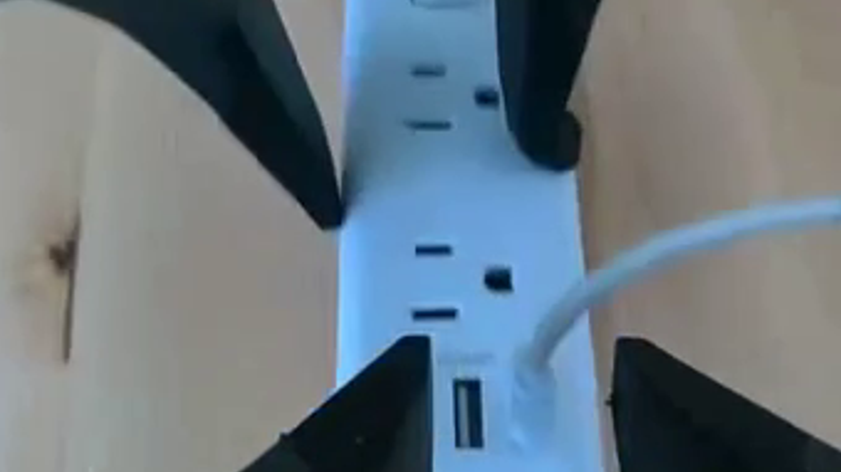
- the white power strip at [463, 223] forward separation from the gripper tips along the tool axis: 0.058 metres
